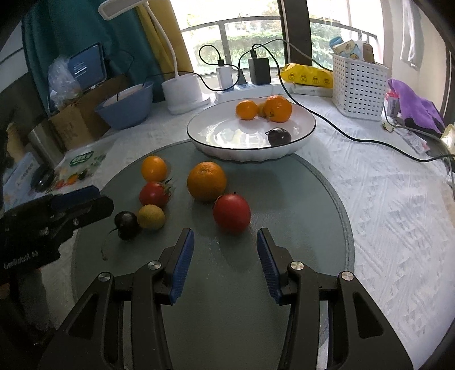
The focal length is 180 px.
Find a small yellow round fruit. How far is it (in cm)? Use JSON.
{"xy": [151, 217], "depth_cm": 14.7}
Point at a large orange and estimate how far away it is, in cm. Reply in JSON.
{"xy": [207, 181], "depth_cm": 15.6}
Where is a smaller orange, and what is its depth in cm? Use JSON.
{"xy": [153, 168], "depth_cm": 19.1}
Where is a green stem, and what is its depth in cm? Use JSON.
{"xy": [167, 187], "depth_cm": 17.3}
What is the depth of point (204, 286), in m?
0.12
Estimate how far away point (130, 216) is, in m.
0.15
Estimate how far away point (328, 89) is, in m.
0.31
